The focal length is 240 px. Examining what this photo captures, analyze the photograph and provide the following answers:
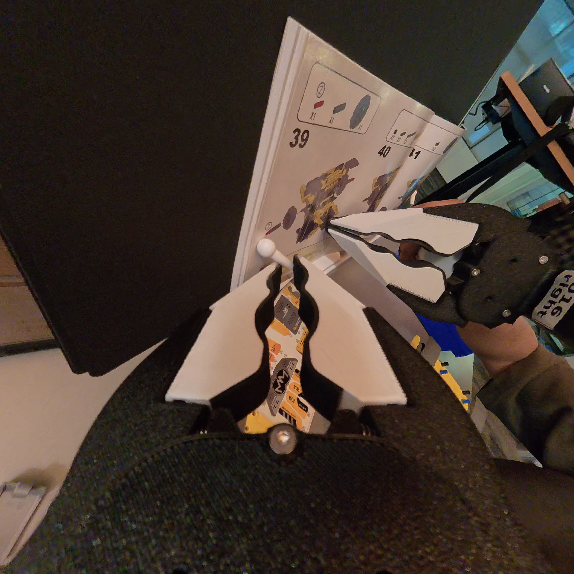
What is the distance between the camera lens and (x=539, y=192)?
14.186 feet

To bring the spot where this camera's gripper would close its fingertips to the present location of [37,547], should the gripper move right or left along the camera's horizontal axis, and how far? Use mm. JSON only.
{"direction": "left", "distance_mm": 43}

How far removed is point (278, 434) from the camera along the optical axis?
5.3cm

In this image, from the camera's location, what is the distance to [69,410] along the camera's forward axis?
0.619 feet

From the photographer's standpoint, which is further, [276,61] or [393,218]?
[393,218]

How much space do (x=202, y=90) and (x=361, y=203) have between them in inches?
6.38

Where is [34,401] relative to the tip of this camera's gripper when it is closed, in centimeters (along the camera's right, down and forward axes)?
(-18.8, 10.0, 2.7)

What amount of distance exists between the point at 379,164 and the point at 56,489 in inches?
12.82

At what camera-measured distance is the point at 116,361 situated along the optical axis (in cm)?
10.2

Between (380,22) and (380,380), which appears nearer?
(380,380)

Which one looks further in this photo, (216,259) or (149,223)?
(216,259)

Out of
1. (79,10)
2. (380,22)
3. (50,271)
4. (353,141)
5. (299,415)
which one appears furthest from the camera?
(299,415)

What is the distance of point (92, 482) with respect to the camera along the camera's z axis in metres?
0.05

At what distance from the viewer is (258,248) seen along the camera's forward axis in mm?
131

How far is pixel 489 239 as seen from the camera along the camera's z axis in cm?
17.0

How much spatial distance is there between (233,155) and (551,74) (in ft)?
6.07

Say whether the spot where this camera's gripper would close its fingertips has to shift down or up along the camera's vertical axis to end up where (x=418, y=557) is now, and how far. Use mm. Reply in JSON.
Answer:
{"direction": "down", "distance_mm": 57}

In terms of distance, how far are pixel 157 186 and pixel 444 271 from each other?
0.21 metres

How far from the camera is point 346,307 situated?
0.316 ft

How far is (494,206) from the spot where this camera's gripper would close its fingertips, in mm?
148

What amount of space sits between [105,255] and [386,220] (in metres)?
0.17

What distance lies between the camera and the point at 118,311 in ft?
0.29

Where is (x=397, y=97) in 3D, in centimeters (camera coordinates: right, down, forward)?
(6.3, -10.8, 13.8)

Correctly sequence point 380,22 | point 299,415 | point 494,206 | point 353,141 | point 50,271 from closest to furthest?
point 50,271
point 380,22
point 353,141
point 494,206
point 299,415

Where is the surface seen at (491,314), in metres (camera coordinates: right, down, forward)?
(0.157, 0.021, 0.184)

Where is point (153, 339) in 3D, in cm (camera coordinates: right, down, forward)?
(-6.3, 2.5, 11.3)
